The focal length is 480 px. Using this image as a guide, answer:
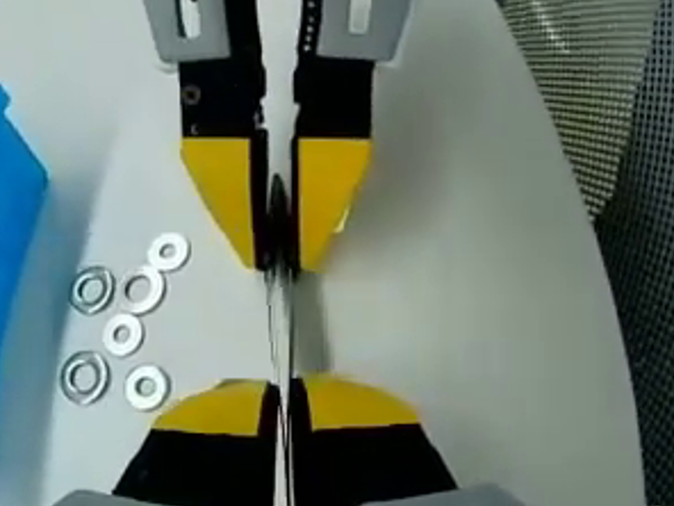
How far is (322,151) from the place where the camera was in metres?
0.13

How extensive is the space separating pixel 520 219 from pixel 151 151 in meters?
0.15

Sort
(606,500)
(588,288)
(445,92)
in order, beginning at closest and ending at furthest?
1. (606,500)
2. (588,288)
3. (445,92)

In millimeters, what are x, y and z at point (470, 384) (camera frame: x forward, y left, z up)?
(138, -40, -40)

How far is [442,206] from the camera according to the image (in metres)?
0.17

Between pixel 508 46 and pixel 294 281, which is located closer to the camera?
pixel 294 281

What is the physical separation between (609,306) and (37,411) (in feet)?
0.65

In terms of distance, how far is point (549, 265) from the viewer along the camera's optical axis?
0.15 meters

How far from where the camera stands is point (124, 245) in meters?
0.17

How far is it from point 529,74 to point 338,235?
0.384 ft

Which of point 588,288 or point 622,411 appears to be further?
point 588,288

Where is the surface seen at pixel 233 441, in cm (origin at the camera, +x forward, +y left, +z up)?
(8.6, 1.8, -3.6)

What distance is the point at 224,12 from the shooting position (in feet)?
0.38

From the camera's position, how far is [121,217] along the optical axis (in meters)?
0.18

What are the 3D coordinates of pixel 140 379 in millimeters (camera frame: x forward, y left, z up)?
(146, 63, -44)

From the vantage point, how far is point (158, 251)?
16.8cm

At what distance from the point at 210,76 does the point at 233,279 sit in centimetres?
6.9

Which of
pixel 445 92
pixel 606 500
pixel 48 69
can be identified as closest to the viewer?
pixel 606 500

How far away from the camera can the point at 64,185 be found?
0.19 metres

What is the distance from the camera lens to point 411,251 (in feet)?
0.53

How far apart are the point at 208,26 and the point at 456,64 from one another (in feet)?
0.41

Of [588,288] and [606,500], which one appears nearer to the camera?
[606,500]

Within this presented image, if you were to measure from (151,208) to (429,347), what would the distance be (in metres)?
0.12
